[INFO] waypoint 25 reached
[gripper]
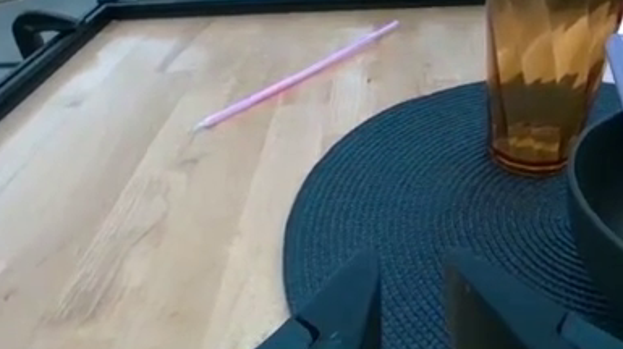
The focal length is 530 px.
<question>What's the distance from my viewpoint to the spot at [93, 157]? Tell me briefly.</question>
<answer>Estimated at 43.9 cm.</answer>
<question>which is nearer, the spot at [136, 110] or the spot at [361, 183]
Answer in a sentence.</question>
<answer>I'd say the spot at [361, 183].</answer>
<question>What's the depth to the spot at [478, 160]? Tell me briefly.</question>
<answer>Looks like 37.6 cm.</answer>
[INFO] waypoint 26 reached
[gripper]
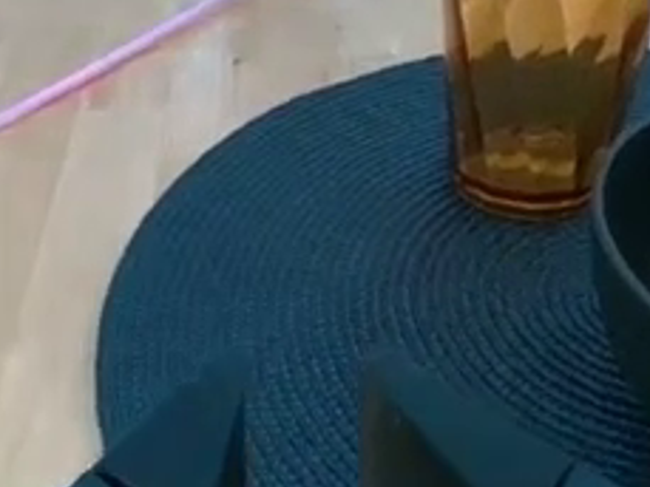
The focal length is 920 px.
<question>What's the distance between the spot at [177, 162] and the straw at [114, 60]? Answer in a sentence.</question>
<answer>That's roughly 10.9 cm.</answer>
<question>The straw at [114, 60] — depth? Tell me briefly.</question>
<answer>Maybe 49.5 cm.</answer>
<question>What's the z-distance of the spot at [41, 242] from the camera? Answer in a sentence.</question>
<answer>Its depth is about 37.5 cm.</answer>
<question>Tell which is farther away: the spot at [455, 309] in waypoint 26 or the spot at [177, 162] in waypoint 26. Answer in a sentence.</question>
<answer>The spot at [177, 162] in waypoint 26 is more distant.</answer>
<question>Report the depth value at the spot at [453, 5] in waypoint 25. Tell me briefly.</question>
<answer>Depth: 62.8 cm.</answer>
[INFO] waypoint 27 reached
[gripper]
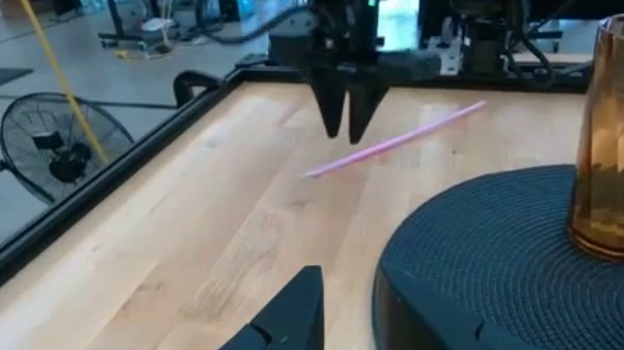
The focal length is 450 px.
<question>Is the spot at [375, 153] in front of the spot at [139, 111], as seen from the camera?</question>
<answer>Yes.</answer>
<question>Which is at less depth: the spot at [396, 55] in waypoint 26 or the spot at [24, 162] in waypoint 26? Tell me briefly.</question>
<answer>Looks like the spot at [24, 162] in waypoint 26.</answer>
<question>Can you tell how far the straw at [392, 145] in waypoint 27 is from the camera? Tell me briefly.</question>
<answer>Around 51.8 cm.</answer>
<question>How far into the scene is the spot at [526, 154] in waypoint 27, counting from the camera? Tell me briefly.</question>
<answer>Around 47.8 cm.</answer>
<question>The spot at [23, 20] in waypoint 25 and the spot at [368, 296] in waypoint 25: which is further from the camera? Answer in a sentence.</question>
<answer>The spot at [23, 20] in waypoint 25 is the farther one.</answer>
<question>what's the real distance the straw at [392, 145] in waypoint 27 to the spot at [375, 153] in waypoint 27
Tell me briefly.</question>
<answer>Roughly 2.8 cm.</answer>
